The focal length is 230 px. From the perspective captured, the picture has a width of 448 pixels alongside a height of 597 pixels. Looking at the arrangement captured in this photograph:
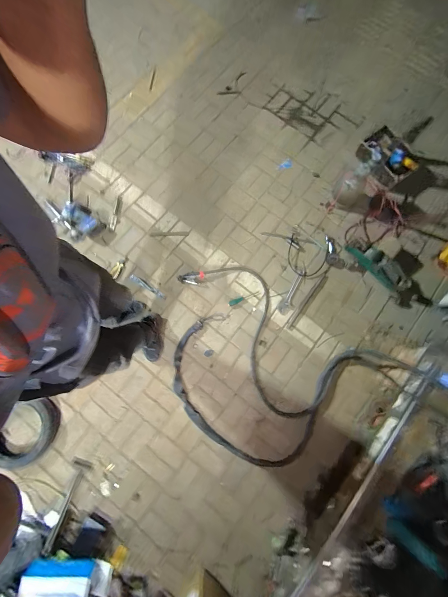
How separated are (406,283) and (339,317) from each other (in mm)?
415

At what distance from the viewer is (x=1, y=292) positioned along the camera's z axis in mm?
245

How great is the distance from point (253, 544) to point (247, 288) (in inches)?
48.85

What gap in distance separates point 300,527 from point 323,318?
39.93 inches

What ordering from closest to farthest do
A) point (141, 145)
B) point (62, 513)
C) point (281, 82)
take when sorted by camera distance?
point (62, 513)
point (141, 145)
point (281, 82)

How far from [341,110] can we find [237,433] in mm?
2170

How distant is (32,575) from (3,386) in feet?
4.153

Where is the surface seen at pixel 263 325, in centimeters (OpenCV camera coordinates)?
(21.9, 15.3, 126.9)

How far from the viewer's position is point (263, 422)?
114.8 centimetres

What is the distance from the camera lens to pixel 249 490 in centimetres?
119.3

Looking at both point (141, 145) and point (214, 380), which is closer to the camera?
point (214, 380)

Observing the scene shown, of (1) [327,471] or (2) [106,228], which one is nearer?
(1) [327,471]

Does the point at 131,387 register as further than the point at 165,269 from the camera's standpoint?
No

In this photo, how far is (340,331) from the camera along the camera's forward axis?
1255 millimetres

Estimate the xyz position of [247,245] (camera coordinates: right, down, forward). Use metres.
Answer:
(0.139, -0.320, 1.354)

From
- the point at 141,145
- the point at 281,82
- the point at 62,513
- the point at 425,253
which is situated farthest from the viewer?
the point at 281,82

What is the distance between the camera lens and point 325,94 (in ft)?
5.099

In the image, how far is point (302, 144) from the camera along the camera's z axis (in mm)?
1465

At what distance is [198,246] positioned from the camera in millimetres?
1343

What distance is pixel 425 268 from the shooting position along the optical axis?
134.8 centimetres

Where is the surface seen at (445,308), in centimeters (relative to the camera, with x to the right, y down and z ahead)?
(93.8, 4.3, 95.6)

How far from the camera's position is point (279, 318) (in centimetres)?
127.3

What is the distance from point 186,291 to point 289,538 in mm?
1299
